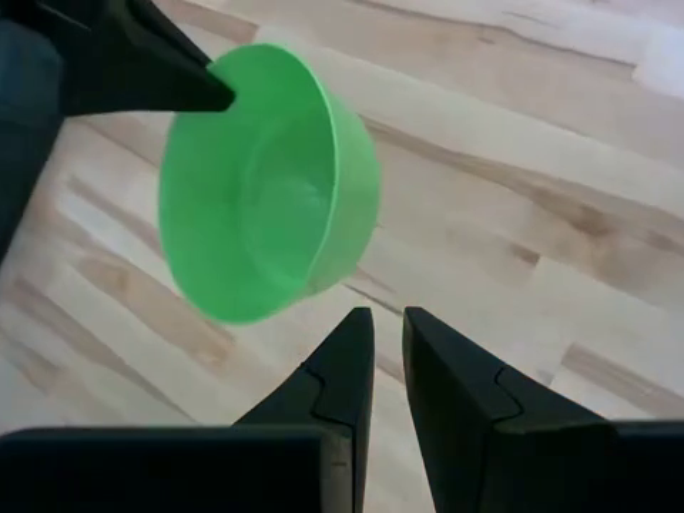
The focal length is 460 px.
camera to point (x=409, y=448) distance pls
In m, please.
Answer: 0.35 m
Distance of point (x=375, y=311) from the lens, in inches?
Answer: 14 in
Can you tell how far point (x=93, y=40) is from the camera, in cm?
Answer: 16 cm
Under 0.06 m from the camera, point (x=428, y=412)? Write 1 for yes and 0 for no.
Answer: 0
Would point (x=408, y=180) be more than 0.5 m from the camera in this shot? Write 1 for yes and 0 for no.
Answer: 0
